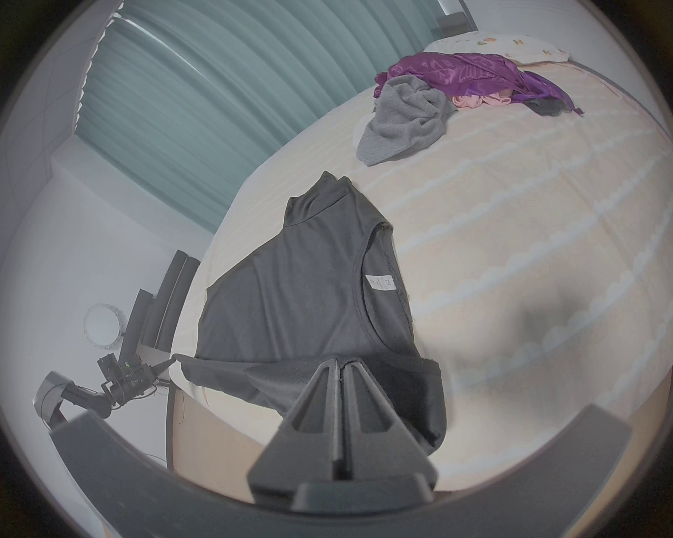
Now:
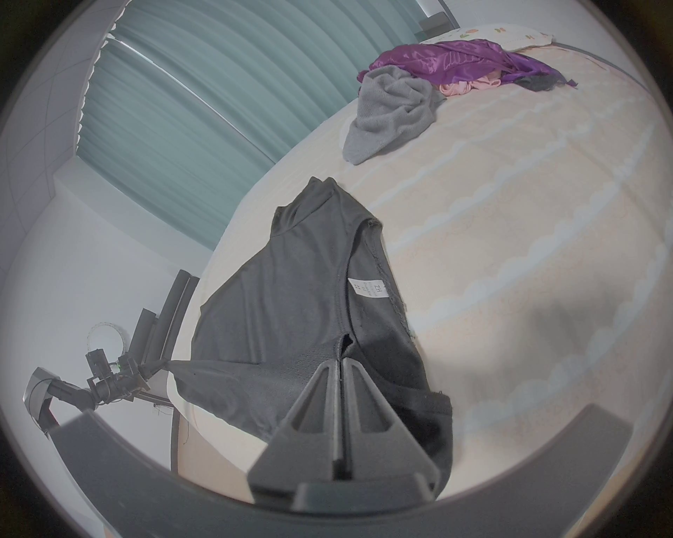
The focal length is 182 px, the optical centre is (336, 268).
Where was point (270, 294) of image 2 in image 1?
[287, 279]
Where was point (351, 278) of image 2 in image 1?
[366, 274]
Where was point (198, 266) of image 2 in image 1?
[197, 247]
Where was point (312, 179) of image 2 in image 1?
[325, 173]
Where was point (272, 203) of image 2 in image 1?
[281, 190]
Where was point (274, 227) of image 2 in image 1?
[288, 217]
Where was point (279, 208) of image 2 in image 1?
[291, 199]
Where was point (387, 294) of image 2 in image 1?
[395, 287]
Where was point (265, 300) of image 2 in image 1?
[282, 285]
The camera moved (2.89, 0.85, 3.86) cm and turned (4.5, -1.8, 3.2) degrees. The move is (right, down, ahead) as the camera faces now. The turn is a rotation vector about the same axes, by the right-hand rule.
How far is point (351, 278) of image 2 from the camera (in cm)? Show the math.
In image 1: (366, 274)
Lens distortion: small
Without the rotation = (366, 274) rotated by (-4.5, 1.8, -3.2) degrees = (373, 287)
Shift in x = 373 − 351 = 22 px
Pixels from centre = 373 − 336 = 37 px
Depth = (focal length × move right − pixels from centre × move ahead) / shift = (182 × 2.89 − 37 × 3.86) / 22 = (525.98 − 142.82) / 22 = 383.16 / 22 = 17.4 cm
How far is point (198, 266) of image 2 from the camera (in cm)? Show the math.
In image 1: (197, 247)
Lens distortion: too large to triangulate
Estimated depth ≈ 208.9 cm
